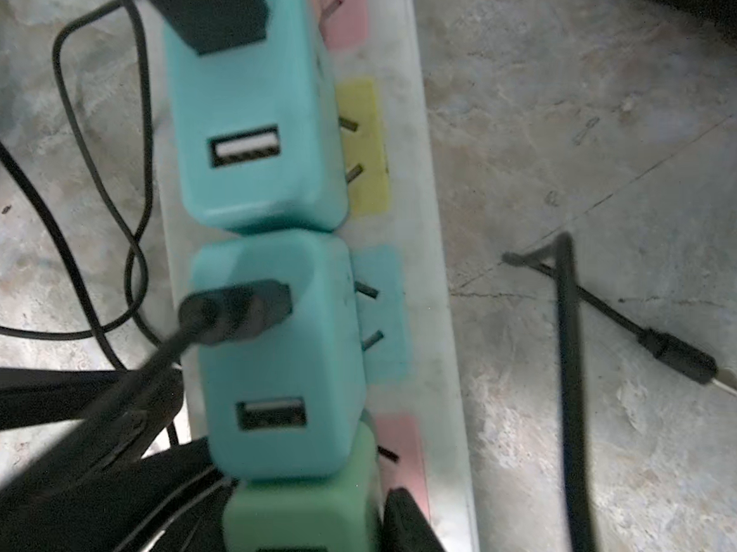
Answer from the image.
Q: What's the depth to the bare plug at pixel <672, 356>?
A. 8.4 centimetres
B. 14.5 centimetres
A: B.
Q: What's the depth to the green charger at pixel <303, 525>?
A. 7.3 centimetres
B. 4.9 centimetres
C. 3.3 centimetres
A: A.
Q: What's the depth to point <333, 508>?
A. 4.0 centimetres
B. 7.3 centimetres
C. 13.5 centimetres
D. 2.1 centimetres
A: B.
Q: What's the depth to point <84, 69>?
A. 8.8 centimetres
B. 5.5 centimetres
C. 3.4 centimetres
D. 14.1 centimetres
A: D.
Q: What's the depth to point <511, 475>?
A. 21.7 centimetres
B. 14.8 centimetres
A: B.
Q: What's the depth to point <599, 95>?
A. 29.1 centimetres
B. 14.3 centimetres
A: B.
